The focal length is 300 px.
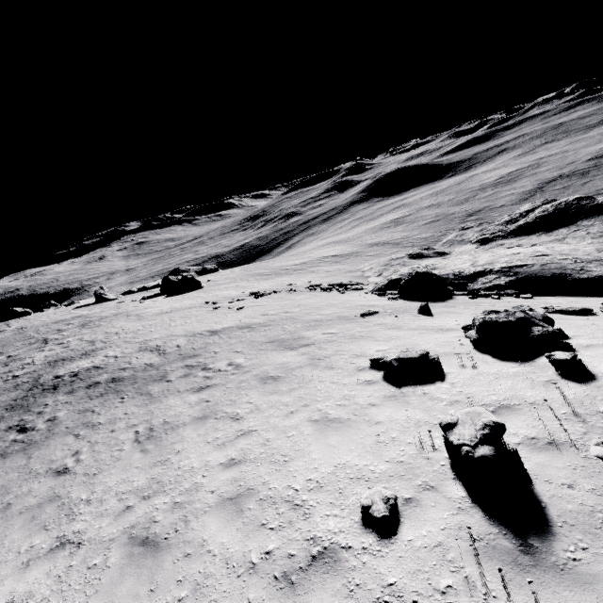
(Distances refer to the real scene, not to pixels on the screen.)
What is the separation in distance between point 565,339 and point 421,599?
8400 millimetres

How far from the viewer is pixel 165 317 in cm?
2567

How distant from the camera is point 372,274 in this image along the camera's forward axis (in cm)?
3466

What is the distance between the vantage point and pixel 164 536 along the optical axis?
17.4 feet

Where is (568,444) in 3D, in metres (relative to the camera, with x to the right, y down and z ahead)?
(4.07, 2.17, 4.59)

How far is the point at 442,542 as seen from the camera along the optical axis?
12.1 feet

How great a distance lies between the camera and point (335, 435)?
6508 mm

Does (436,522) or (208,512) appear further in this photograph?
(208,512)

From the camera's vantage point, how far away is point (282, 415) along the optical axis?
8172mm

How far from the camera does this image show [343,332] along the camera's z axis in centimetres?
1382

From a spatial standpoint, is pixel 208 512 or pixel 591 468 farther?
pixel 208 512

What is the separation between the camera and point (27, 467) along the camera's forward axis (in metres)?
9.55

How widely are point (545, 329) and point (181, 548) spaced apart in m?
9.56

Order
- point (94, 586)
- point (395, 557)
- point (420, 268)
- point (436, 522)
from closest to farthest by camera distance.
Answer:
point (395, 557) < point (436, 522) < point (94, 586) < point (420, 268)

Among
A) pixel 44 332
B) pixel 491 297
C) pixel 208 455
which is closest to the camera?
pixel 208 455

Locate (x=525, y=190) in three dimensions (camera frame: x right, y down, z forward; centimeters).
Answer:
(4404, -2179, 5934)

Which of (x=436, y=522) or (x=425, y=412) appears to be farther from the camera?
(x=425, y=412)

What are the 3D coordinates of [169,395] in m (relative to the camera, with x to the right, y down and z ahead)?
(-5.11, 3.62, 11.64)

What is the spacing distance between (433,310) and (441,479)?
12.0 metres

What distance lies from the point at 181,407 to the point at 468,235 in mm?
39870

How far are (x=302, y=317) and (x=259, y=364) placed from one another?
20.6ft

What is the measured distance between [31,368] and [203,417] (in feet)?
60.4

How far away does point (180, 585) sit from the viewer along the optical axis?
4340 millimetres
